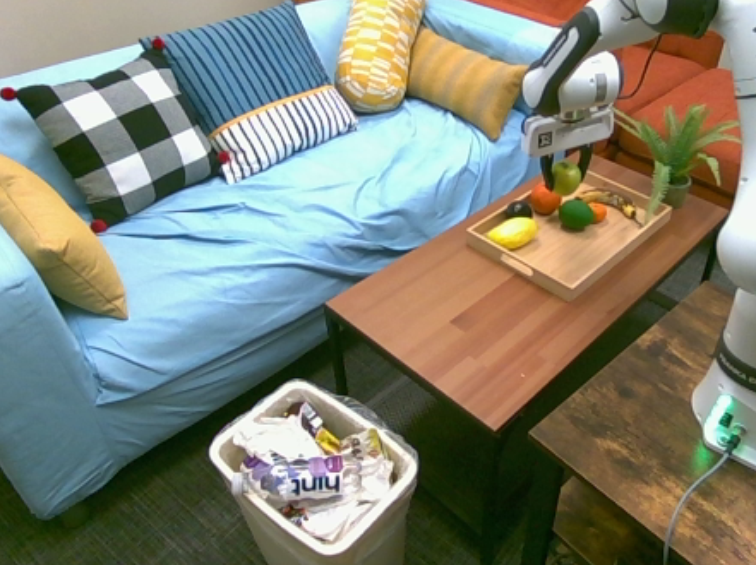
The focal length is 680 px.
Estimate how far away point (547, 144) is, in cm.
135.2
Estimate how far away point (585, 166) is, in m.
1.432
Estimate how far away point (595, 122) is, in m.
1.375
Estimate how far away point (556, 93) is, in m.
1.151
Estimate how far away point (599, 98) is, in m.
1.197
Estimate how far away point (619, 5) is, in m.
0.982
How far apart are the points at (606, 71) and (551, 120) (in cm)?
17.5
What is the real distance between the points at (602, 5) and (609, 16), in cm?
2.1
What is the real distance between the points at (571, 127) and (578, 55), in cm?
31.0
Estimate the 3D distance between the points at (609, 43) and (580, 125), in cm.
34.5
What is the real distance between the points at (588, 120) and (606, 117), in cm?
3.8
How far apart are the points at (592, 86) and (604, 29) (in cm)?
17.4
